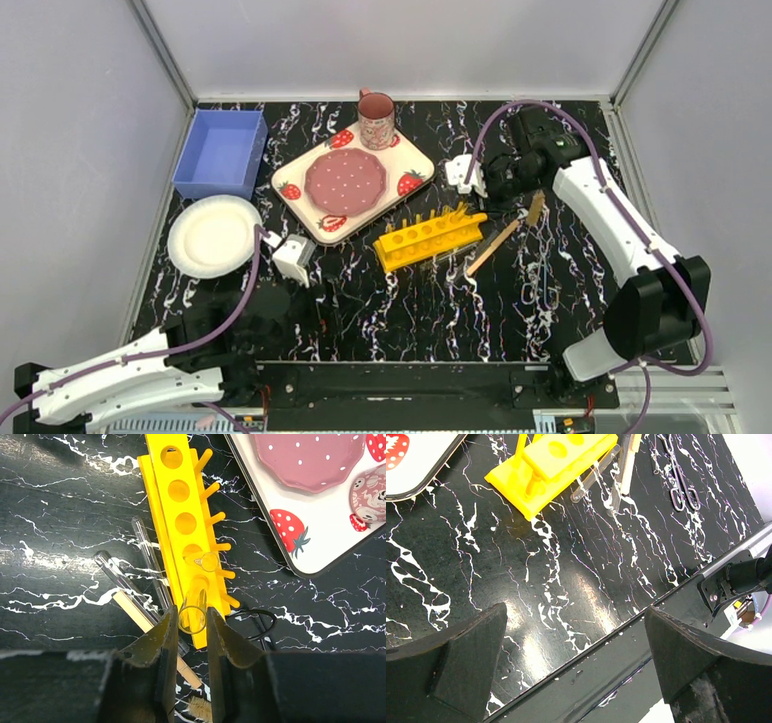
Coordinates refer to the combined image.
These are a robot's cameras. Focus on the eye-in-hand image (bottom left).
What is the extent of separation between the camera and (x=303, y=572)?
0.363m

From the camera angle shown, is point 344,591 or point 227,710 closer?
point 227,710

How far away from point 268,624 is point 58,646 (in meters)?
0.301

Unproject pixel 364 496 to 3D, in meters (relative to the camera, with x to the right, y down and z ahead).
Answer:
(0.257, -0.128, 0.354)

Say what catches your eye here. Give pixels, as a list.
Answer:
- clear tube [197,597]

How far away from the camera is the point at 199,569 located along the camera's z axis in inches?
9.34

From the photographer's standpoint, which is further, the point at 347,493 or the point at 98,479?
the point at 347,493

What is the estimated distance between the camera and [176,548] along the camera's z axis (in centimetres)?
23.2

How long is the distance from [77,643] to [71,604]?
5.2cm

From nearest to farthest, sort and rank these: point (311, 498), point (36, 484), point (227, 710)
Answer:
point (227, 710) → point (36, 484) → point (311, 498)

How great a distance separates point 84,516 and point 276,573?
0.285m

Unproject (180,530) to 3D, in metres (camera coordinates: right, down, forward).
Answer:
(-0.015, -0.051, 0.238)

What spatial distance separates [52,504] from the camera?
0.284 meters

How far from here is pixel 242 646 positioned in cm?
8.3

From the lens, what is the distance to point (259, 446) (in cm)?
32.4

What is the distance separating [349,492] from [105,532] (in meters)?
0.384

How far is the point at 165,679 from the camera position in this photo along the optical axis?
0.088 meters

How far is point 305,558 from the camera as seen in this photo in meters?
0.371
